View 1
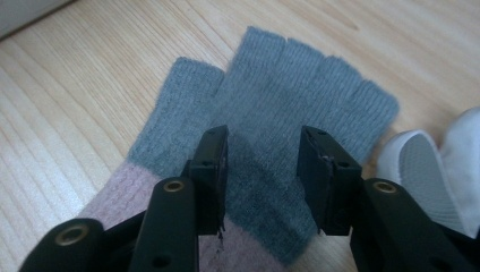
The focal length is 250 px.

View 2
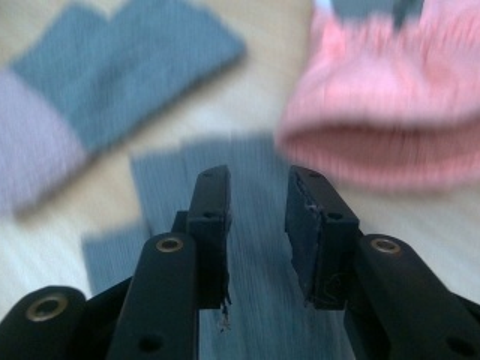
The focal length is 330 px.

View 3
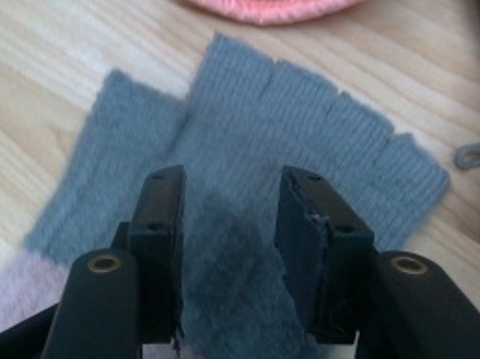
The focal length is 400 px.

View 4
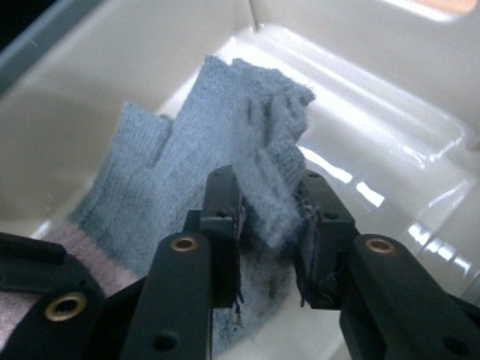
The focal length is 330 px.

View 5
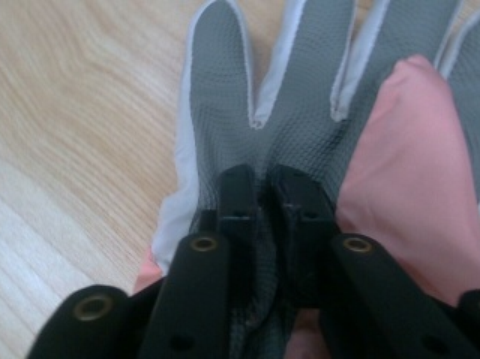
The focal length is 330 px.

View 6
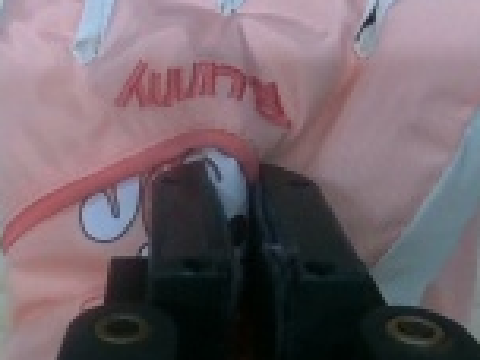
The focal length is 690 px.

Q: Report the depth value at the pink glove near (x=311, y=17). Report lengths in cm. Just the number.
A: 11.6
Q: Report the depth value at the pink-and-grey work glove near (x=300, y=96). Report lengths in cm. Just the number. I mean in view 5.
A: 10.8
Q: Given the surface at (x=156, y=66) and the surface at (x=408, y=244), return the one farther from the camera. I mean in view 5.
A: surface at (x=156, y=66)
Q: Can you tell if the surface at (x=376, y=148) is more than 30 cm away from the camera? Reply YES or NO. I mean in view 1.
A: NO
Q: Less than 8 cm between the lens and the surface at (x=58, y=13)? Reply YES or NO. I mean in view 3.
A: NO
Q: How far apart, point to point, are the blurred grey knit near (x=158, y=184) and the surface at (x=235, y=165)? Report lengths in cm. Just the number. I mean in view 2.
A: 3.9
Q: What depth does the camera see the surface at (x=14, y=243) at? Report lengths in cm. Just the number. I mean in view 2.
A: 14.9
